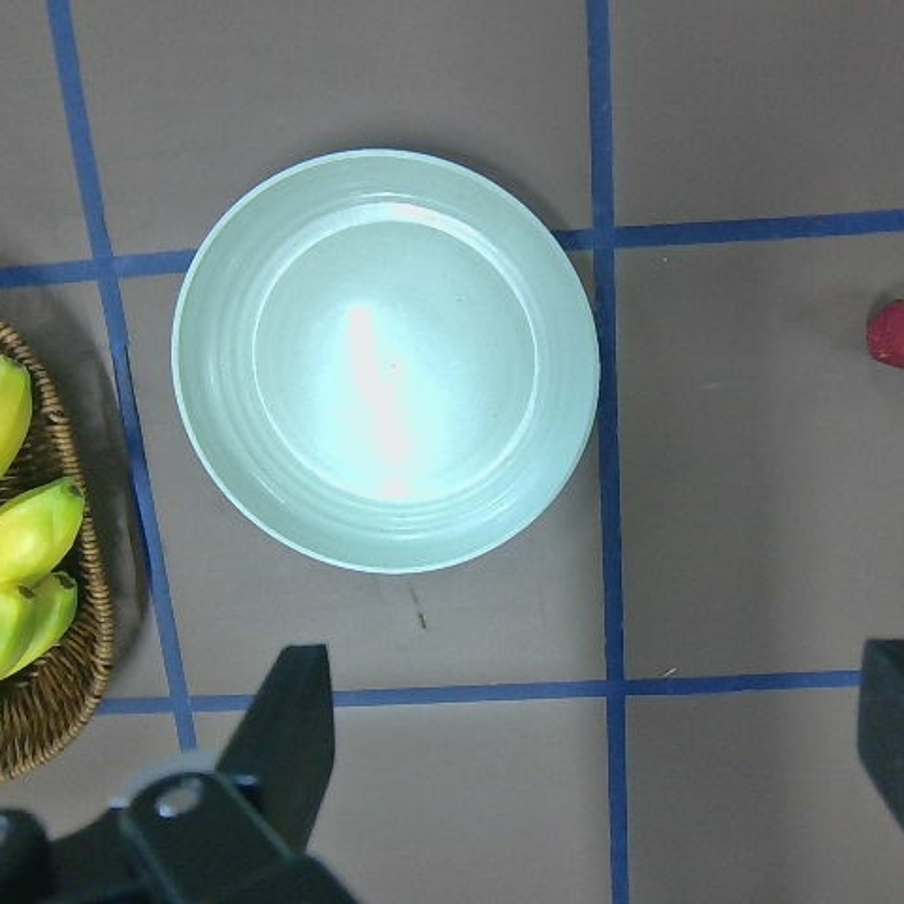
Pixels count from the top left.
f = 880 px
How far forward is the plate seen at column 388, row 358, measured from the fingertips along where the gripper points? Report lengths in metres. That'd be 0.269 m.
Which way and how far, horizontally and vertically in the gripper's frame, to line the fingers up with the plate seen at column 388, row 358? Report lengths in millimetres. Move the gripper 85 mm to the left and 27 mm up.
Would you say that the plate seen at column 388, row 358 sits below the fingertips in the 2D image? No.
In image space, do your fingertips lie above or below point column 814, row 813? The fingertips appear above point column 814, row 813 in the picture.
